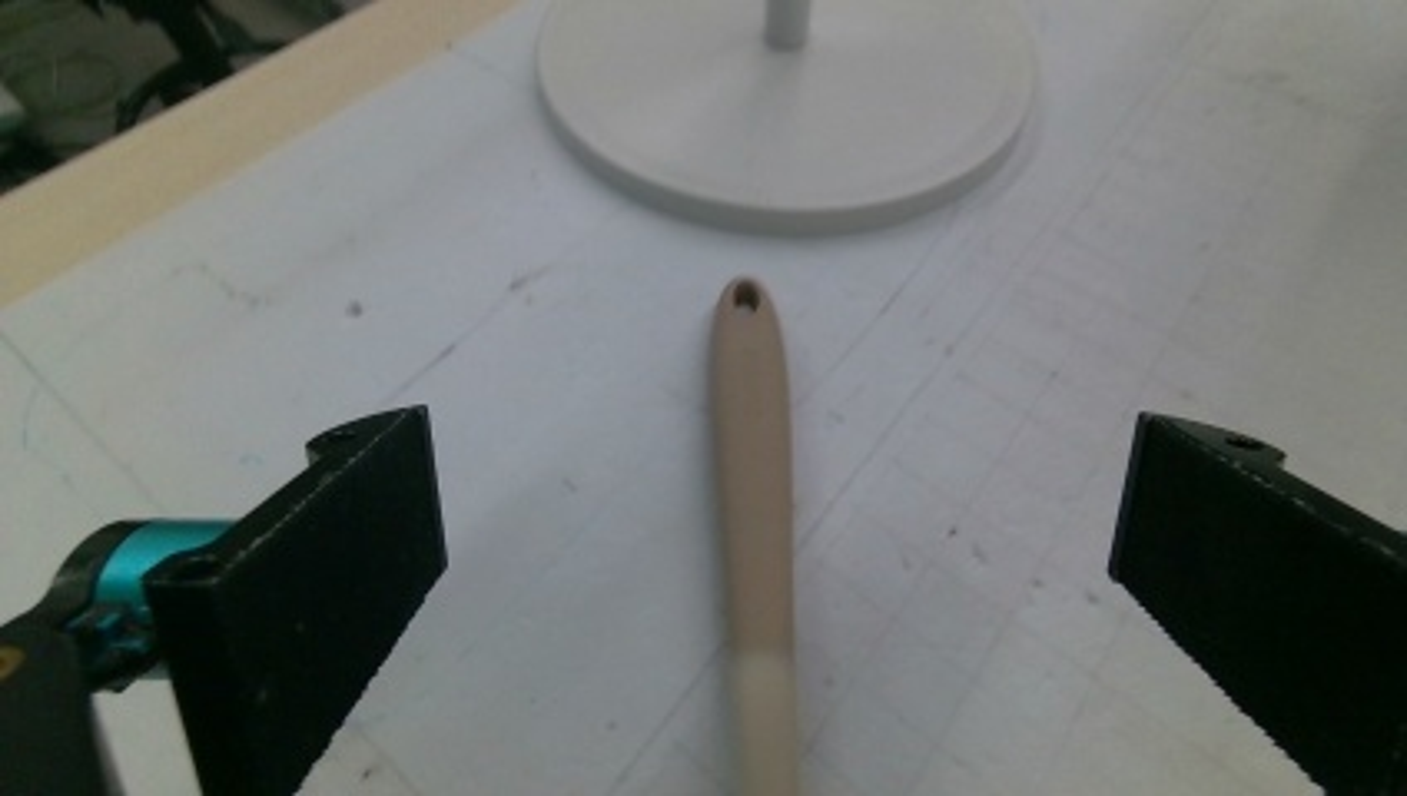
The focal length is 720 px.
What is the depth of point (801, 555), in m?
0.196
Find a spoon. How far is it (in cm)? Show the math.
Position in the image: (754, 535)
Endpoints: (716, 540), (789, 535)
Size in pixels = √((789 − 716)² + (540 − 535)²) = 73 px
Actual size ≈ 1.9 cm
Depth = focal length × actual size / size in pixels = 720 × 1.9 / 73 = 18.7 cm
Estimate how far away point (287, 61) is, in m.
0.332
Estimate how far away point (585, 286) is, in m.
0.247
